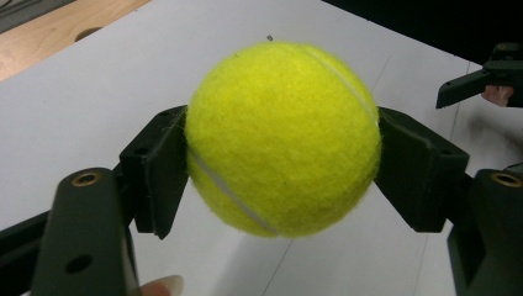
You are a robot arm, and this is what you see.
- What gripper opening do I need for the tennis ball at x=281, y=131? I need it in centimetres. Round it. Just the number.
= 7
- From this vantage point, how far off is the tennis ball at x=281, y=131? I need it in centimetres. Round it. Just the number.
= 8
